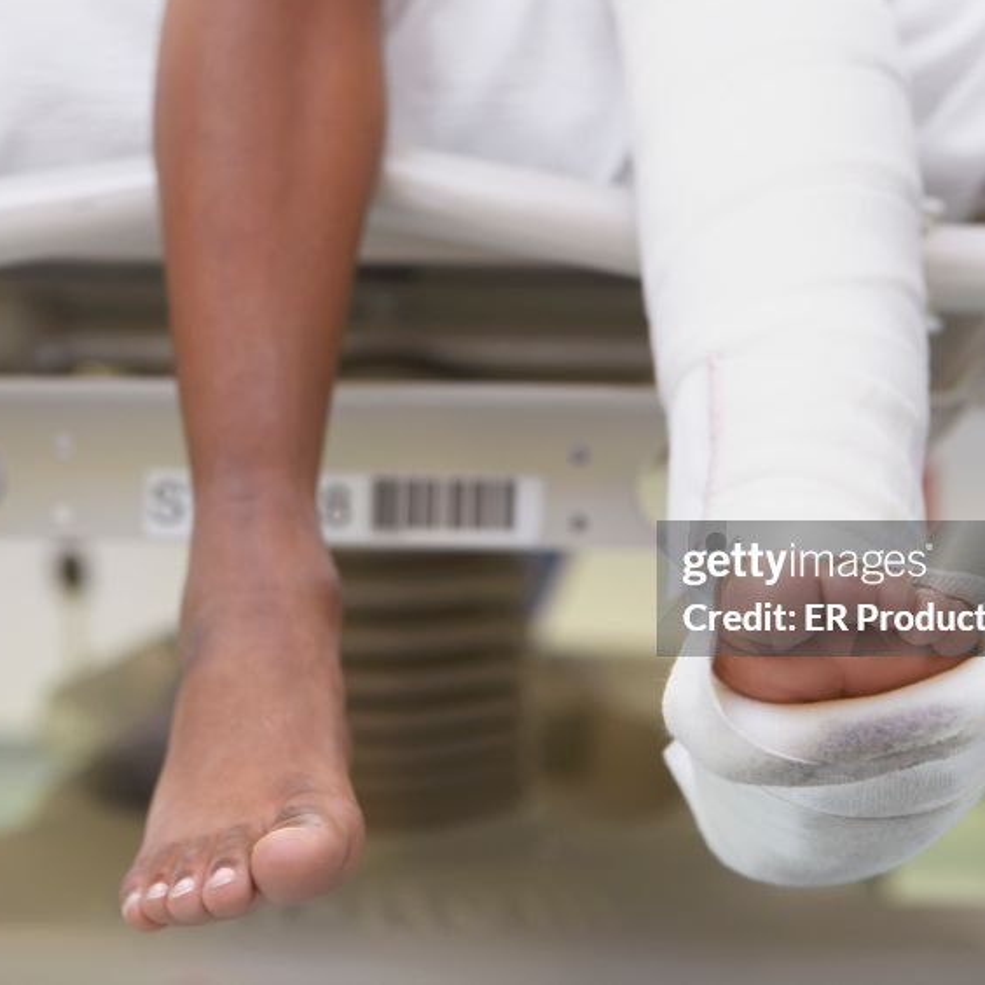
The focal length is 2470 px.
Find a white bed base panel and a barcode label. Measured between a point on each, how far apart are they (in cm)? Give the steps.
White bed base panel: at (144, 481), depth ≈ 129.8 cm
Barcode label: at (385, 509), depth ≈ 127.9 cm
Difference in the image plane ≈ 12.7 cm
Depth difference = 129.8 - 127.9 = 1.9 cm
Total distance = √(difference in the image plane² + depth difference²) = √(12.7² + 1.9²) = 12.8 cm
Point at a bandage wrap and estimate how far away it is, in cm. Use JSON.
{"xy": [792, 341], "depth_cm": 97.1}
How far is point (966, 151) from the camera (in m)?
1.175
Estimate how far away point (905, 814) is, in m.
0.930
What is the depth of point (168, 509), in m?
1.294
